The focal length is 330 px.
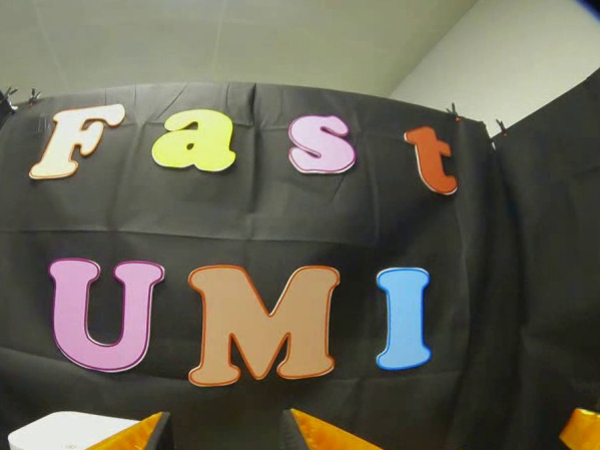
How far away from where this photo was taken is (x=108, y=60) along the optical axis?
5.191 feet

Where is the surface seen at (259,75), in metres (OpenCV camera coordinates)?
(-0.220, -1.217, 2.023)

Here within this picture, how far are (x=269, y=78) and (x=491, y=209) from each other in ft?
6.05

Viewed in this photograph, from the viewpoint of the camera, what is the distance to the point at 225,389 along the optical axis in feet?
1.90

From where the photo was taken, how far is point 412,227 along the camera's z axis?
79.0 cm

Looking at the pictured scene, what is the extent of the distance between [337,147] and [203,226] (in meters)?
0.42

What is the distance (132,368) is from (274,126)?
2.564 feet

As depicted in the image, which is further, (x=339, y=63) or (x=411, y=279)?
(x=339, y=63)

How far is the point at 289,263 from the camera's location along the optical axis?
2.266 ft

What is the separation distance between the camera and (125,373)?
54.5 cm

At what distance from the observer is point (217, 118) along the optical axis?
2.688 ft

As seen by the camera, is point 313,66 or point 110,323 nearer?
point 110,323

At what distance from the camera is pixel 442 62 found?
153.1 centimetres

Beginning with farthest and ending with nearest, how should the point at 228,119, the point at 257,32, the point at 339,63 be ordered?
the point at 339,63
the point at 257,32
the point at 228,119

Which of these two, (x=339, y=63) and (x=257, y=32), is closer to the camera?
(x=257, y=32)

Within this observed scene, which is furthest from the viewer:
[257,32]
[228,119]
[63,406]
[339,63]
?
[339,63]

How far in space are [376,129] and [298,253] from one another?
1.601 ft

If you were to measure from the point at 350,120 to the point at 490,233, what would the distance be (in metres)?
0.53

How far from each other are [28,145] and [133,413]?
36.91 inches

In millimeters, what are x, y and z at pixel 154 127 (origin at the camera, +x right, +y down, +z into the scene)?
(-388, -323, 784)

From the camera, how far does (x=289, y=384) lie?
2.052 feet

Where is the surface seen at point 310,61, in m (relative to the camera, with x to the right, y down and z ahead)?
(0.137, -1.277, 1.921)

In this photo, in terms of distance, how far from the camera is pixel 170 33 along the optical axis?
4.975ft
